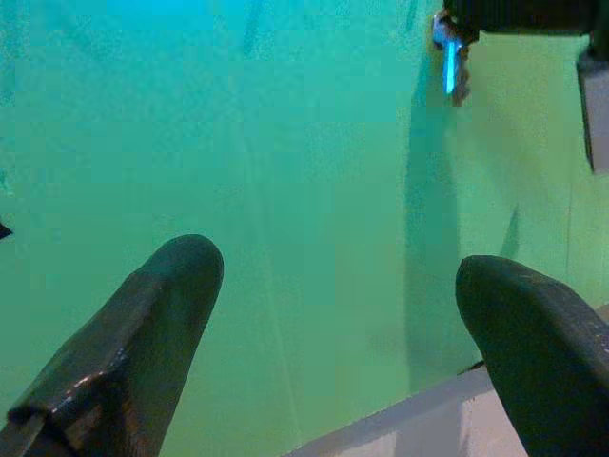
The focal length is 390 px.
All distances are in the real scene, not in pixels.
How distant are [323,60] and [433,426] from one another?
0.300 m

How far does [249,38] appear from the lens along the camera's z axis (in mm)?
197

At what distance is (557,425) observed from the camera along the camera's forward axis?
6.5 cm

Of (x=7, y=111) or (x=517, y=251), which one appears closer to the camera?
(x=7, y=111)

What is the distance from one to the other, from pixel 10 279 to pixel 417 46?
0.819 ft

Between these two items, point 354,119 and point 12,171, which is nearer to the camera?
point 12,171

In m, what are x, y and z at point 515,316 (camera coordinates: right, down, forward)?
(0.041, 0.017, 0.075)

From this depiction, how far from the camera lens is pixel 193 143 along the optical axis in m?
0.199

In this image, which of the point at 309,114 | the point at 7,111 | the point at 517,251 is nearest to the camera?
the point at 7,111

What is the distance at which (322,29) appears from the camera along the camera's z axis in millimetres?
209

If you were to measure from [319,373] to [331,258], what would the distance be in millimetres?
79

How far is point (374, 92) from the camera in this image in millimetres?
227

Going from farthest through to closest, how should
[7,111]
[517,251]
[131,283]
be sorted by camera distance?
[517,251], [7,111], [131,283]

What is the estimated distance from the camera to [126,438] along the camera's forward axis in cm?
6.0

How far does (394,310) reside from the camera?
0.262 metres

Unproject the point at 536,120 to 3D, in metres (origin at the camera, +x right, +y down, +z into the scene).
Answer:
(0.160, -0.075, 0.268)

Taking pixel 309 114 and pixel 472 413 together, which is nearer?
pixel 309 114

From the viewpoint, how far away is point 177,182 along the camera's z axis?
0.658 ft

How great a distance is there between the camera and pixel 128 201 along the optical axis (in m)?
0.194

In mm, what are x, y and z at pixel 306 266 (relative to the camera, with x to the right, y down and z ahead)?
(0, 23, 234)

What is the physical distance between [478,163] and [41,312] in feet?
0.889

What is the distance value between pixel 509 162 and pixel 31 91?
282 millimetres

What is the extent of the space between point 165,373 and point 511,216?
277 mm
